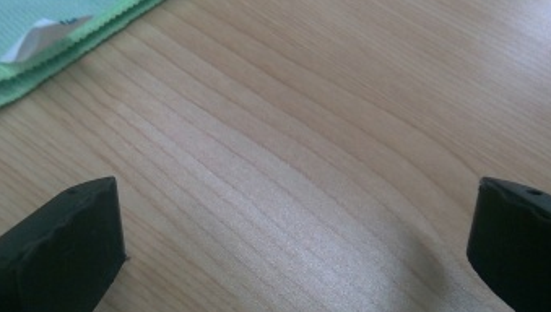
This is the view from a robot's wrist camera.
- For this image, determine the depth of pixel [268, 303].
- 4.0 inches.
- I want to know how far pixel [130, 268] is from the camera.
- 4.1 inches.
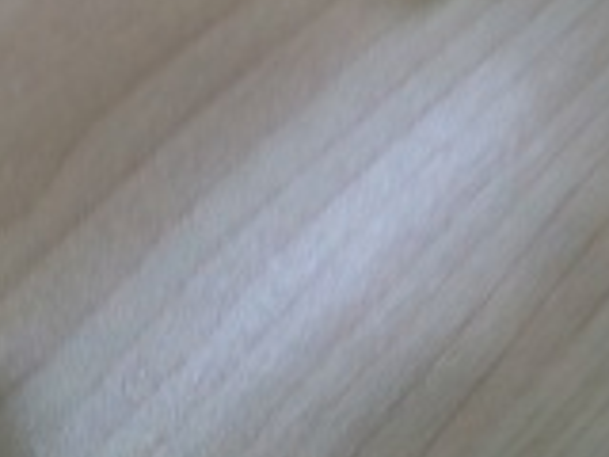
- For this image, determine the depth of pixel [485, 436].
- 4.5 inches.
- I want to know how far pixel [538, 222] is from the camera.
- 5.1 inches.
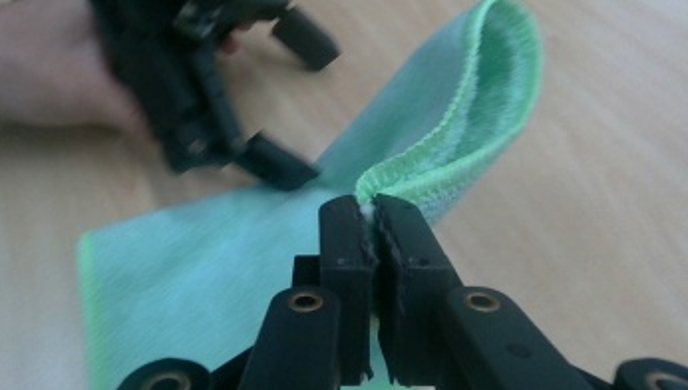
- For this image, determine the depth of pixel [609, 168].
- 9.7 inches.
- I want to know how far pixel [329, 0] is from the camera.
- 13.0 inches.
